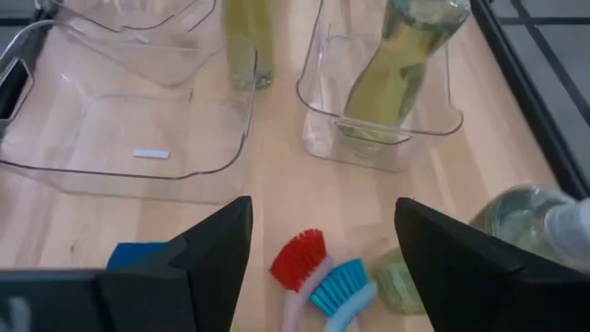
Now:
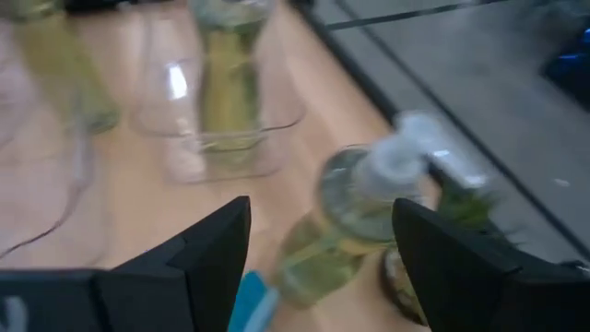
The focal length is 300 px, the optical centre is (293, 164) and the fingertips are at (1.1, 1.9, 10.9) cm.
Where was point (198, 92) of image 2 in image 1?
[360, 78]
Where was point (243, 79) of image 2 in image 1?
[412, 77]
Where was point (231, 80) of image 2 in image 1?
[401, 75]
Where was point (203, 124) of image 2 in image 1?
[347, 107]
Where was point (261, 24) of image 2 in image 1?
[457, 27]
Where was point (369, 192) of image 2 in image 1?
[555, 242]
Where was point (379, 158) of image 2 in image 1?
[584, 216]
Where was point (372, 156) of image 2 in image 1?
[576, 211]
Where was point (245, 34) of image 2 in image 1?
[435, 33]
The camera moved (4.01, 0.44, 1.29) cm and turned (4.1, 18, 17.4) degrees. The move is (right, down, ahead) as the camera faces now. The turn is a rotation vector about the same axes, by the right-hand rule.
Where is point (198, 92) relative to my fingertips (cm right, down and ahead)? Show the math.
Same point in image 1: (360, 78)
Lens distortion: small
Without the rotation = (360, 78) rotated by (-4.1, -18, -17.4) degrees = (241, 100)
Shift in x = 241 - 198 = 43 px
Pixels from centre = 241 - 293 = -52 px
Depth = (focal length * move right - pixels from centre * move ahead) / shift = (300 * 4.01 - (-52) * 1.29) / 43 = (1203 - (-67.08)) / 43 = 1270.08 / 43 = 29.5 cm
Right of the camera = (x - centre x) * depth / focal length = (198 - 293) * 29.5 / 300 = -9.3 cm
Down from the camera = (y - centre y) * depth / focal length = (92 - 164) * 29.5 / 300 = -7.1 cm
From the fingertips = (right, down, depth) - fingertips = (-9.3, -7.1, 29.5) - (1.1, 1.9, 10.9) = (-10.4, -9.0, 18.6) cm
Would the fingertips close on that exact spot? no
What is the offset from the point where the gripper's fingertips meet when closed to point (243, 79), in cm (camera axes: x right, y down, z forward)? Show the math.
Same point in image 1: (412, 77)
Lens distortion: small
Without the rotation = (412, 77) rotated by (-4.1, -18, -17.4) degrees = (287, 88)
Shift in x = 287 - 243 = 44 px
Pixels from centre = 287 - 293 = -6 px
Depth = (focal length * move right - pixels from centre * move ahead) / shift = (300 * 4.01 - (-6) * 1.29) / 44 = (1203 - (-7.74)) / 44 = 1210.74 / 44 = 27.5 cm
Right of the camera = (x - centre x) * depth / focal length = (243 - 293) * 27.5 / 300 = -4.6 cm
Down from the camera = (y - centre y) * depth / focal length = (79 - 164) * 27.5 / 300 = -7.8 cm
From the fingertips = (right, down, depth) - fingertips = (-4.6, -7.8, 27.5) - (1.1, 1.9, 10.9) = (-5.7, -9.7, 16.6) cm
Would the fingertips close on that exact spot? no
